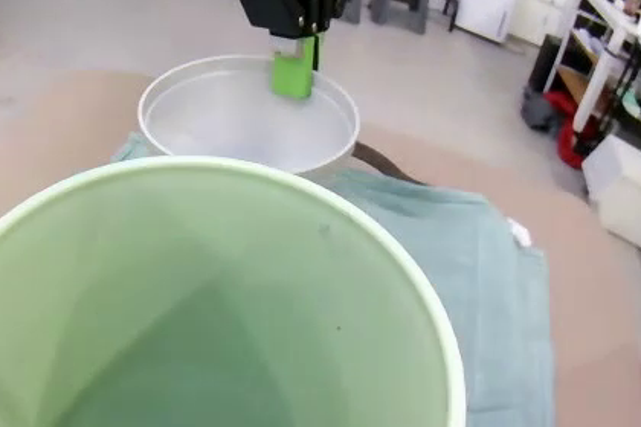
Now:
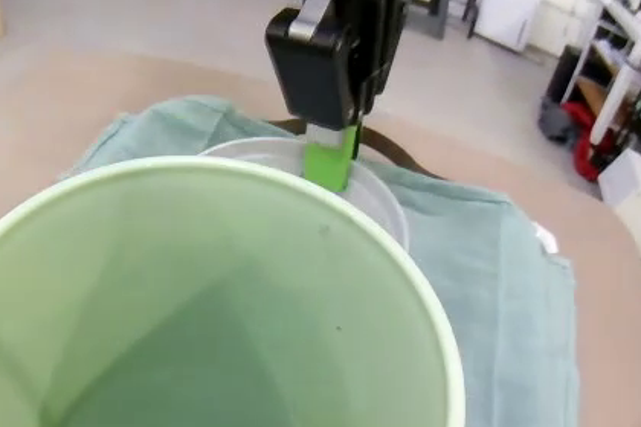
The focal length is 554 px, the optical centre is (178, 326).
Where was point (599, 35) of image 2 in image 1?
[578, 24]
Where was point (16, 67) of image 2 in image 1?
[5, 78]
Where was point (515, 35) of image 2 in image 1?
[495, 27]
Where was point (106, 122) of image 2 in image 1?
[119, 142]
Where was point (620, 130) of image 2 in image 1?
[602, 117]
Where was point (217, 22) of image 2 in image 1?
[201, 25]
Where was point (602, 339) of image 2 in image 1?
[573, 321]
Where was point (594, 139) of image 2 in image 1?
[577, 127]
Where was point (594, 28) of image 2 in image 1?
[574, 17]
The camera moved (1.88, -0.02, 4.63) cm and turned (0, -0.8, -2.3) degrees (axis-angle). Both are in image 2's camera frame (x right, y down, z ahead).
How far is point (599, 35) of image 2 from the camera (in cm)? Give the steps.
In image 1: (578, 24)
Lens distortion: too large to triangulate
Estimated depth ≈ 188.7 cm
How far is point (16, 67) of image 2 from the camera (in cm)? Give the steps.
In image 1: (5, 78)
Lens distortion: too large to triangulate
Estimated depth ≈ 220.5 cm
